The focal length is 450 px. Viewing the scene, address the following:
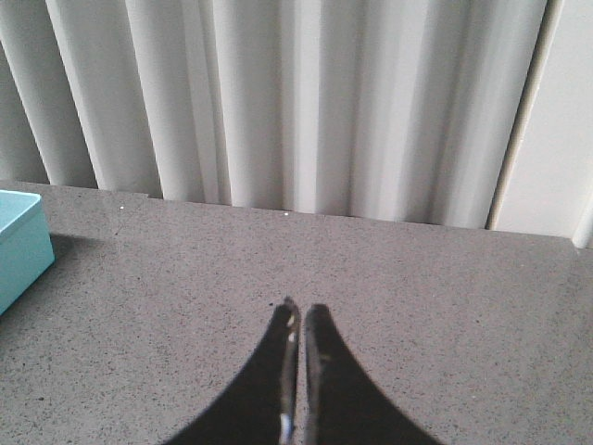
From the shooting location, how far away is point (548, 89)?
57.4cm

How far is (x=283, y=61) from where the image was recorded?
649 mm

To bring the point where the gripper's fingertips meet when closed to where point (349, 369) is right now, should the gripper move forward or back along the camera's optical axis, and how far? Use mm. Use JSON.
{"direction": "back", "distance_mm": 35}

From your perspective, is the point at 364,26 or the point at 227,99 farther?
the point at 227,99

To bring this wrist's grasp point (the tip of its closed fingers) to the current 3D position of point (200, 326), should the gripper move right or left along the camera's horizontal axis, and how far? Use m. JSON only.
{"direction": "left", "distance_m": 0.119}

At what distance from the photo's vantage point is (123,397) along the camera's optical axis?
1.528 ft

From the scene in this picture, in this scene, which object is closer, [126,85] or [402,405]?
[402,405]

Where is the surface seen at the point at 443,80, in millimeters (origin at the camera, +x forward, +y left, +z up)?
(615, -193, 179)

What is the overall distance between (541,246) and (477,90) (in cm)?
24.7

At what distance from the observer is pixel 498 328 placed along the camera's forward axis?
540 mm

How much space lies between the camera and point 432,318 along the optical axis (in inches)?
21.75

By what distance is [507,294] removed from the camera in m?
0.586

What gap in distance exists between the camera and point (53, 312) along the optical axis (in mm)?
560

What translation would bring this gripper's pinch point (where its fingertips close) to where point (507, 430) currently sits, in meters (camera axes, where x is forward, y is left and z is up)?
(0.319, -0.197, -0.176)

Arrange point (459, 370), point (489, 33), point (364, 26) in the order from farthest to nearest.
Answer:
1. point (364, 26)
2. point (489, 33)
3. point (459, 370)

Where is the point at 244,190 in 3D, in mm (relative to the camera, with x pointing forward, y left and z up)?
(754, 93, 37)

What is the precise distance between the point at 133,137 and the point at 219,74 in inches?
8.40

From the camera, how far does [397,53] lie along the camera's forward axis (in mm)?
601

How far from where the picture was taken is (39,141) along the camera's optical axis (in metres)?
0.782

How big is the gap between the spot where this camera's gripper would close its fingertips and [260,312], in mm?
455

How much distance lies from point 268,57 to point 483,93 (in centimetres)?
29.8

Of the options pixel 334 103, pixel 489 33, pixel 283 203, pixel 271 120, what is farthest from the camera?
pixel 283 203

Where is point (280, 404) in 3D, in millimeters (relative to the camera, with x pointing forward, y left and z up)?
(72, 3, -30)

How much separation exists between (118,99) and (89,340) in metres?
0.396

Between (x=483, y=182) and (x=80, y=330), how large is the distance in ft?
1.877

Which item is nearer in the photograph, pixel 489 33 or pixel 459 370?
pixel 459 370

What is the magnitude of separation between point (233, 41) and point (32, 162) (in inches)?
19.04
